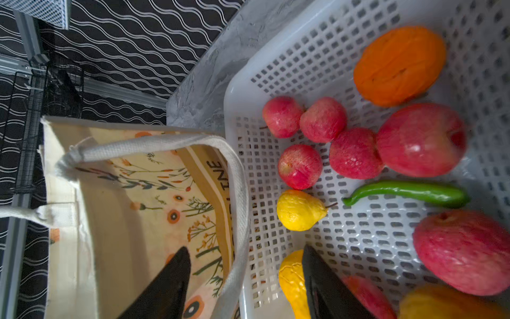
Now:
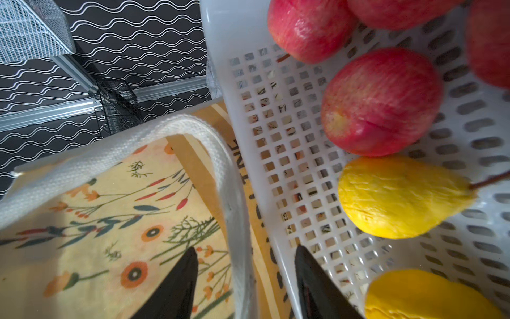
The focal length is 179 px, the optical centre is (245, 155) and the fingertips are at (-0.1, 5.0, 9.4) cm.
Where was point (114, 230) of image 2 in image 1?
[154, 189]
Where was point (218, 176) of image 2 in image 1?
[236, 173]
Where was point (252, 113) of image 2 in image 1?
[241, 150]
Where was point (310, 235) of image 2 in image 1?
[257, 229]
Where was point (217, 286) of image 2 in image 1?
[208, 242]
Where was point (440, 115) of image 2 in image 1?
[320, 178]
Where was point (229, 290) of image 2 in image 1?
[214, 246]
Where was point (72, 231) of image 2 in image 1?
[123, 181]
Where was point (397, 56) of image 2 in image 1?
[311, 150]
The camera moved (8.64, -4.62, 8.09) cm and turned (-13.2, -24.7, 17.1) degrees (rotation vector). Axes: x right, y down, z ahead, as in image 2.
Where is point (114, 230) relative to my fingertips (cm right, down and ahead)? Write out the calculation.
In image 1: (154, 189)
Lens distortion: small
With the camera's turn undone = (154, 189) rotated by (13.2, 24.7, -17.1) degrees = (245, 157)
Parallax in x = 245 - 114 = 131 px
Pixels from centre = 245 - 245 = 0 px
Depth = (focal length * move right - pixels from centre * move ahead) / parallax = (179 * 8.64 - 0 * 8.09) / 131 = (1546.56 - 0) / 131 = 1546.56 / 131 = 11.8 cm
Right of the camera: about -8.7 cm
Down from the camera: about 4.6 cm
Offset = (right, down, depth) - fingertips = (-8.7, 4.6, 11.8) - (-0.1, 5.0, 9.4) = (-8.6, -0.4, 2.4) cm
Between the fingers? no
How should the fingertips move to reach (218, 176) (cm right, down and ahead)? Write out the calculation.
In image 1: (236, 173)
Lens distortion: small
With the camera's turn undone = (236, 173) rotated by (13.2, 24.7, -17.1) degrees = (316, 121)
Parallax in x = 316 - 218 = 98 px
Pixels from centre = 316 - 245 = 71 px
Depth = (focal length * move right - pixels from centre * move ahead) / parallax = (179 * 8.64 - 71 * 8.09) / 98 = (1546.56 - 574.39) / 98 = 972.17 / 98 = 9.9 cm
Right of the camera = (x - centre x) * depth / focal length = (218 - 245) * 9.9 / 179 = -1.5 cm
Down from the camera = (y - centre y) * depth / focal length = (176 - 155) * 9.9 / 179 = 1.2 cm
Offset = (right, down, depth) - fingertips = (-1.5, 1.2, 9.9) - (-0.1, 5.0, 9.4) = (-1.4, -3.8, 0.5) cm
Between the fingers? no
